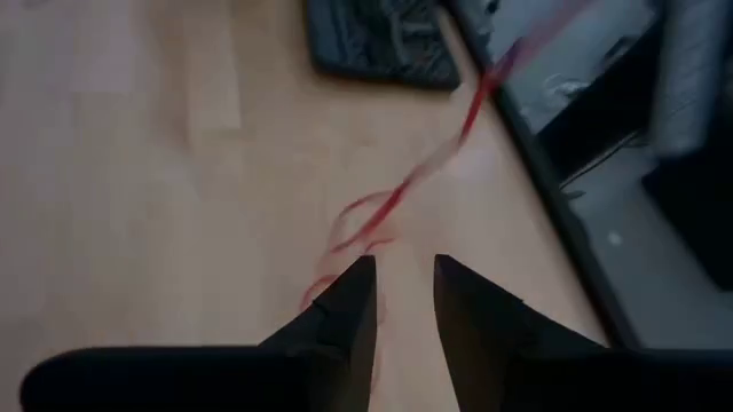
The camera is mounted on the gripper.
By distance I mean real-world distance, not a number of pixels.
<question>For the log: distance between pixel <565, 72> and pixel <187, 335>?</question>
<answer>Just about 240.0 cm.</answer>
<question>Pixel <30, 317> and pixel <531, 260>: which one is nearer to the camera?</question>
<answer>I'd say pixel <30, 317>.</answer>
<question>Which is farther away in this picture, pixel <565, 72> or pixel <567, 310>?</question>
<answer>Probably pixel <565, 72>.</answer>
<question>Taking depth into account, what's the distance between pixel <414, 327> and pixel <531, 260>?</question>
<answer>Straight line: 15.1 cm.</answer>
